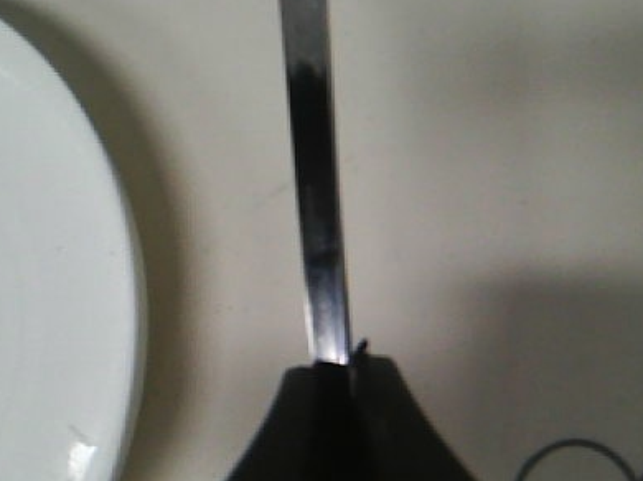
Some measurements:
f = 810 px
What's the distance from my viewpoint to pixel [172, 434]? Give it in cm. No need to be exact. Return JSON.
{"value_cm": 19}

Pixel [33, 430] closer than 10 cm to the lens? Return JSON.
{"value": false}

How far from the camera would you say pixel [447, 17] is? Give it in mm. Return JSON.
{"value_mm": 184}

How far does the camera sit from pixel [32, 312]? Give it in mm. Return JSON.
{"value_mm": 204}

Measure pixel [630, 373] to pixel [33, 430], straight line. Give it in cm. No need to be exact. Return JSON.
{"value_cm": 14}

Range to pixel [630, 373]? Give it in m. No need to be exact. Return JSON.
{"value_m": 0.17}

